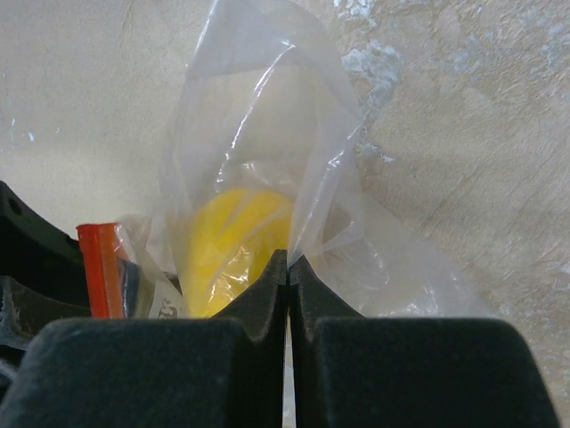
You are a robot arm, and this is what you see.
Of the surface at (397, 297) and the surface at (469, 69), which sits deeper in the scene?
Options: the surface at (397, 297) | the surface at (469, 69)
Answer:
the surface at (397, 297)
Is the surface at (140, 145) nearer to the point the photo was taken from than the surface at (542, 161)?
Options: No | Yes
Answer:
No
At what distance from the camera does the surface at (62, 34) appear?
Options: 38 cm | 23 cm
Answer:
23 cm
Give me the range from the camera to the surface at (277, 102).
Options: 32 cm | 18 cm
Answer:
18 cm
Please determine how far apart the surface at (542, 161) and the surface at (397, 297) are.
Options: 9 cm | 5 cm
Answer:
9 cm
